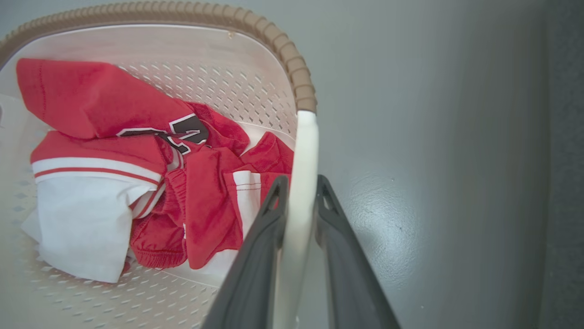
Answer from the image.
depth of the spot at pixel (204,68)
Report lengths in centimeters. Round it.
Around 19 centimeters.
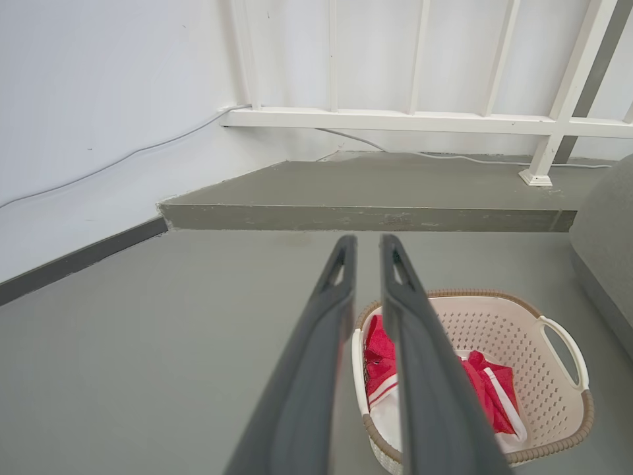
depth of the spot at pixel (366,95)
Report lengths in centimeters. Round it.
Around 98 centimeters.
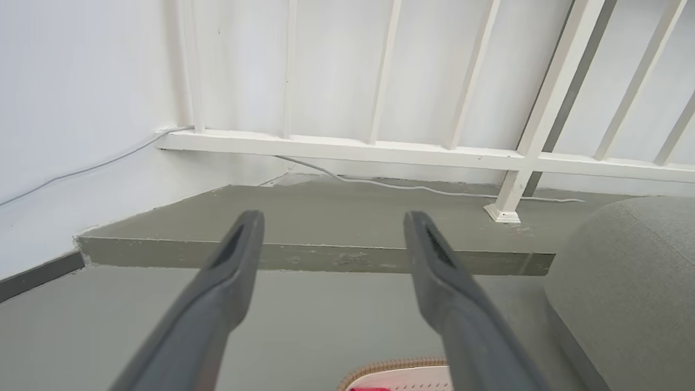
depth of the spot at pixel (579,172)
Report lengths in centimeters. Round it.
Around 91 centimeters.
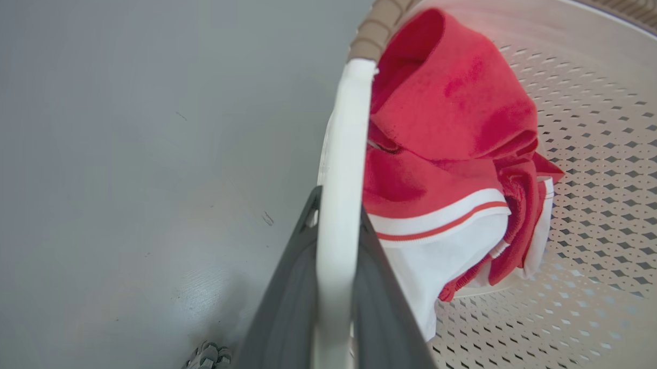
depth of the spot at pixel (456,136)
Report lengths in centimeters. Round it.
Around 14 centimeters.
